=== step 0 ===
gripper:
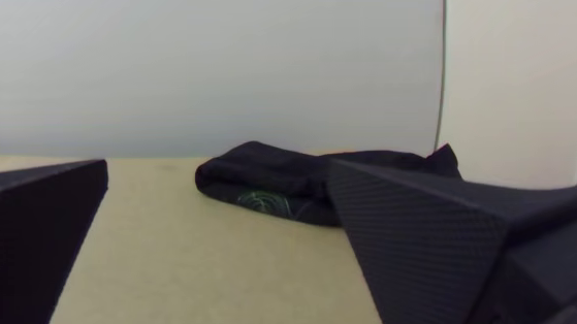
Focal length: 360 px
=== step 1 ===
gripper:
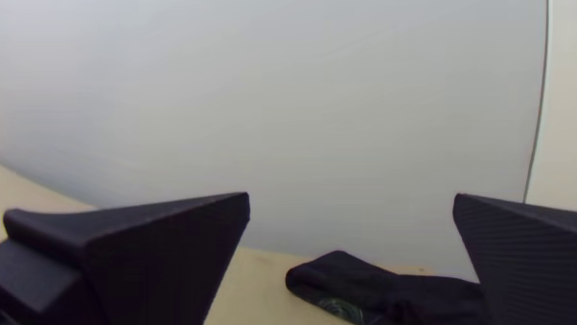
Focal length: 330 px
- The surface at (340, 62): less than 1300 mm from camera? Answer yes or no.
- Yes.
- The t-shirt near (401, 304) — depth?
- 349 mm.
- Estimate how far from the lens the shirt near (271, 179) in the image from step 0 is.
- 417 mm.
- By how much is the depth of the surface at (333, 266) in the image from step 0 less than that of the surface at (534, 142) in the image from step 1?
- 299 mm.
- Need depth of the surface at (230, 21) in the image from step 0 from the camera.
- 557 mm.
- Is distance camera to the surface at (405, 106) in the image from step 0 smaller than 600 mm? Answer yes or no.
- No.
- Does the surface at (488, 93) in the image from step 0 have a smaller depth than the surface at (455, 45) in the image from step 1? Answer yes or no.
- No.
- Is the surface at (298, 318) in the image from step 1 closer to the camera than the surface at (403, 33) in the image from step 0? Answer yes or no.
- Yes.
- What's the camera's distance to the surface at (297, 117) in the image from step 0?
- 658 mm.
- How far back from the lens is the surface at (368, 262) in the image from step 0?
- 93 mm.
